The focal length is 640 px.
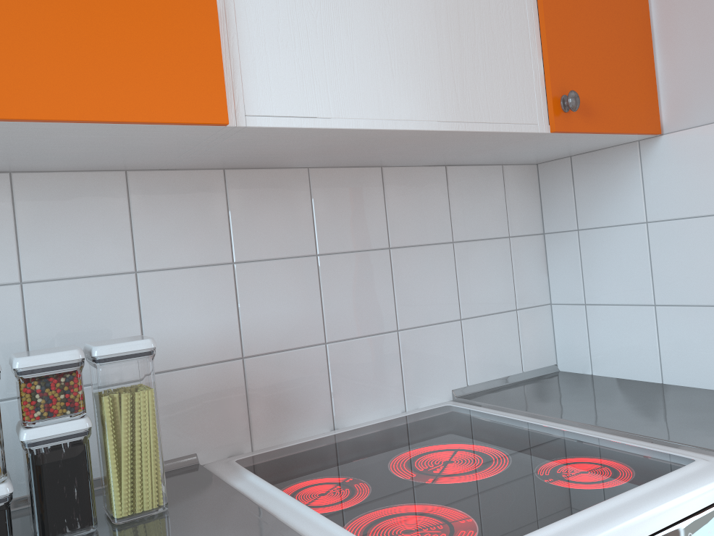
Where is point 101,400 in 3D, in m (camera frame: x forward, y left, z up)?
(0.92, 0.37, -0.19)

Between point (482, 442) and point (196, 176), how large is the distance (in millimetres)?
722

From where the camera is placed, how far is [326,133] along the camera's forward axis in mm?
1008

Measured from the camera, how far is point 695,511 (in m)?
0.87

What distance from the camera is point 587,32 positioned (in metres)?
1.28

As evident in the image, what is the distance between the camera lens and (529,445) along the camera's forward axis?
1116 mm

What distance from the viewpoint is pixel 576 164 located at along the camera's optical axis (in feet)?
5.25

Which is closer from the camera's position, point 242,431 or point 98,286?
point 98,286

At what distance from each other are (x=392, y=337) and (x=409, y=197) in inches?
12.8

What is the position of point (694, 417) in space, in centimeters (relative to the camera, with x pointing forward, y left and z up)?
(118, -61, -27)

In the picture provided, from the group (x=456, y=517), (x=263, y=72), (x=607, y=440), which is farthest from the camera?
(x=607, y=440)

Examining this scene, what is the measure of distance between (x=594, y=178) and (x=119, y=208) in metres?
1.09

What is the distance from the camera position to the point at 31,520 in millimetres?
888

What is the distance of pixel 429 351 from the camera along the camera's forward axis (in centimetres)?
149

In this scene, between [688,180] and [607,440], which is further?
[688,180]

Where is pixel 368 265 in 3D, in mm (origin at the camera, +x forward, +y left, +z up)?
(1414, -26, 6)

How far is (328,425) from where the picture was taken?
134cm

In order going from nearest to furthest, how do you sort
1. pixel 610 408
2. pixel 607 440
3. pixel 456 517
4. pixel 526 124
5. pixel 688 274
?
pixel 456 517 → pixel 607 440 → pixel 526 124 → pixel 610 408 → pixel 688 274

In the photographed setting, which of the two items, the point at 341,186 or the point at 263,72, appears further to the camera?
the point at 341,186

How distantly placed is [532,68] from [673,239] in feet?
1.68

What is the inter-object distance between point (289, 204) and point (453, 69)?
43cm

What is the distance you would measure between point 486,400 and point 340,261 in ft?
1.51

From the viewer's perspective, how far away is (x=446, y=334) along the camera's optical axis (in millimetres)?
1523
